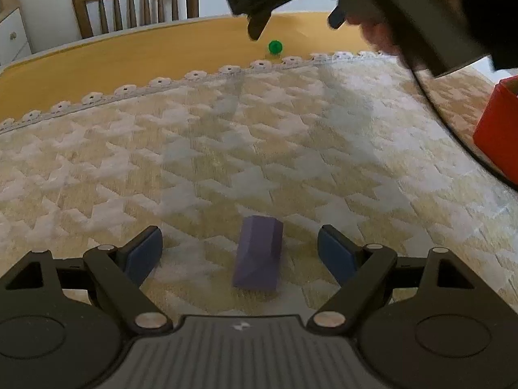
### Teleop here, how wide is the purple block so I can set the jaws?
About 2.1 centimetres.

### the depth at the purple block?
About 14.5 centimetres.

